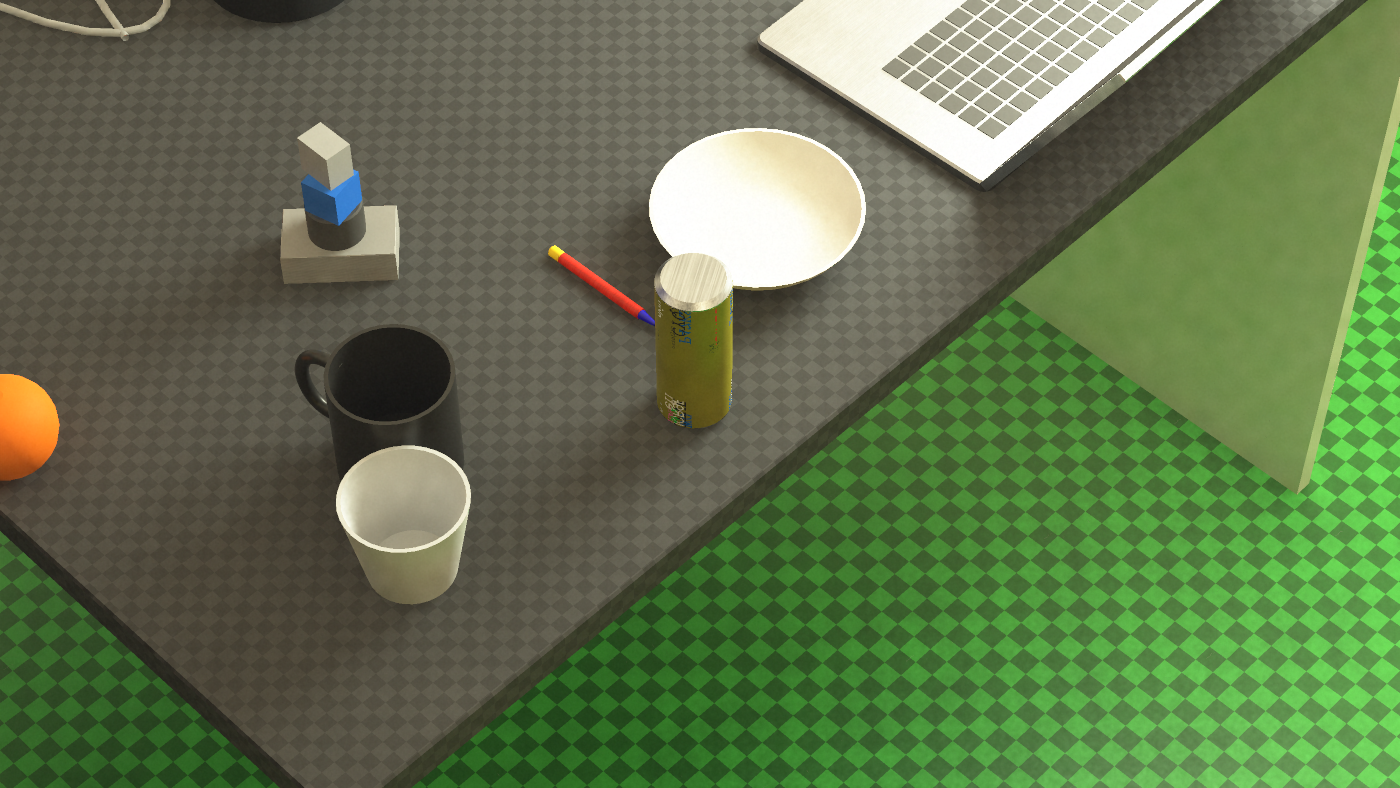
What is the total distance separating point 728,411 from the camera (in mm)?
2126

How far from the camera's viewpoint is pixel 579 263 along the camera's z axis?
2210 millimetres

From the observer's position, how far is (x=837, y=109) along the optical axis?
7.613 ft

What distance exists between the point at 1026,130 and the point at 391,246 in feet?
1.608

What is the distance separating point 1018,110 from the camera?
2.302 m

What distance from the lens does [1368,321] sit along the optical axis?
10.350ft

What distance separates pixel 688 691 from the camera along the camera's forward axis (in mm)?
2864

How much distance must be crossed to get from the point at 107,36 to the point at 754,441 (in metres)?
0.647

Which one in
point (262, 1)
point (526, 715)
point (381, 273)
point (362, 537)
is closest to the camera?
point (362, 537)

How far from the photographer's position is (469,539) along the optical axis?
206.1 centimetres

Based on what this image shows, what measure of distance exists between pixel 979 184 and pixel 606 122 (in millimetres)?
290

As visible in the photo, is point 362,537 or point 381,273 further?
point 381,273

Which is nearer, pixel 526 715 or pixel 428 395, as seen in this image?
pixel 428 395

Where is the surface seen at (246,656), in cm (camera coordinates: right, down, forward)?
(-30.0, 17.4, 200.0)

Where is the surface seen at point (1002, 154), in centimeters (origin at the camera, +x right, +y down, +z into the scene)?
(22.8, -18.0, 227.3)

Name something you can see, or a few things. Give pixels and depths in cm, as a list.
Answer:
- mug (385,392): 210.6 cm
- bowl (759,206): 225.1 cm

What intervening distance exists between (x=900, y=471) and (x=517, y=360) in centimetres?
93.6

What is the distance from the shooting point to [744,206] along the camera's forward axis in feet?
7.385
